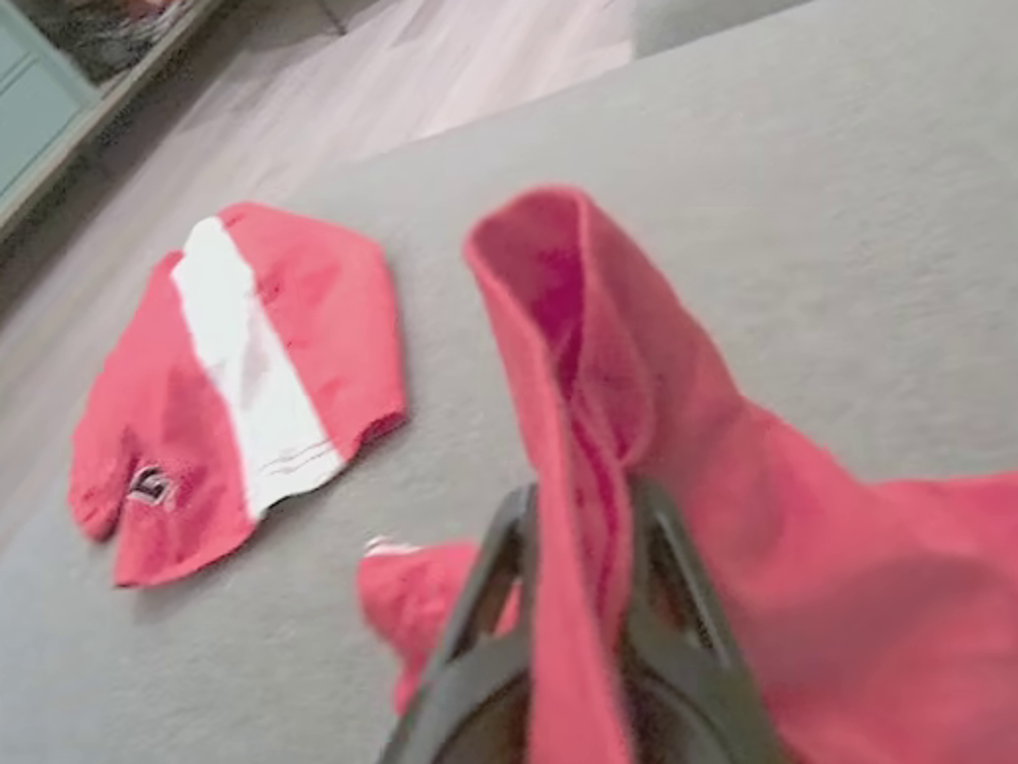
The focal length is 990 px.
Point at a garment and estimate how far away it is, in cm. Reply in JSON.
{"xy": [251, 381], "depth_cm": 39.5}
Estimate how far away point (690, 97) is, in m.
0.416
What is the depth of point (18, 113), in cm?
211.7
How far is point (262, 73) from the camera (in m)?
2.334
